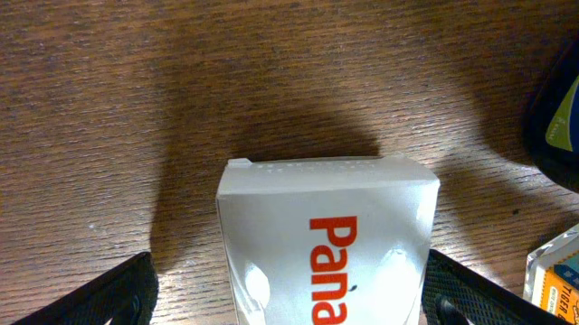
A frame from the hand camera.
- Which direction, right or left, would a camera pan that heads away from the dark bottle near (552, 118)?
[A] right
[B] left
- [B] left
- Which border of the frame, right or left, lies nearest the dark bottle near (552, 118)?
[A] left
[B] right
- [B] right
